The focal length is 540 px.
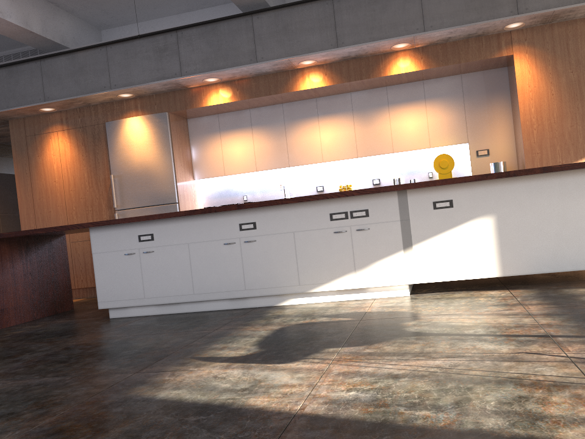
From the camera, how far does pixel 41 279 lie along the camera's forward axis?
6175mm

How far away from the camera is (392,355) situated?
274 centimetres

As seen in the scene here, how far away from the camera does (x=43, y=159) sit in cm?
800

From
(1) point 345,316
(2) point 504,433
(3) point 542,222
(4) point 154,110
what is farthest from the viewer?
(4) point 154,110

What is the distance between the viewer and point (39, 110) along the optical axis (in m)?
7.74

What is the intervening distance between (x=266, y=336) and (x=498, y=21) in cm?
449

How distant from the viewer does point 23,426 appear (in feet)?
7.52

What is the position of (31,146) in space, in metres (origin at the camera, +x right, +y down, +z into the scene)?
(-3.80, -1.06, 8.04)

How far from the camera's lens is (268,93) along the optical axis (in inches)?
280

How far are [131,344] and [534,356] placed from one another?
2707 millimetres

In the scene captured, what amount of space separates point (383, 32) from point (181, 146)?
3211 millimetres

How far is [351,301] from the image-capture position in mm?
4684

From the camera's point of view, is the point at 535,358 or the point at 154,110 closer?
the point at 535,358

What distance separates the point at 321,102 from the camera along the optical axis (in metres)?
7.47

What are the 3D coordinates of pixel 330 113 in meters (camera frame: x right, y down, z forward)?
(0.52, -1.46, 7.44)

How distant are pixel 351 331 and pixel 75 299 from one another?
573cm

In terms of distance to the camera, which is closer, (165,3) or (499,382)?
(499,382)

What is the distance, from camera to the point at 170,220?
517cm

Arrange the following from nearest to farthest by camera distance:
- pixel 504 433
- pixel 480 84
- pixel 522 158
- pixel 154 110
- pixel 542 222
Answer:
pixel 504 433 → pixel 542 222 → pixel 522 158 → pixel 480 84 → pixel 154 110

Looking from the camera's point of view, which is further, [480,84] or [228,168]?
[228,168]

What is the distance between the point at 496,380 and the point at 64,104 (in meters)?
7.09

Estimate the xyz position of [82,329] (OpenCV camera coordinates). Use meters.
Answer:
(-1.88, 0.98, 4.89)

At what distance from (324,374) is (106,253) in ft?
11.3
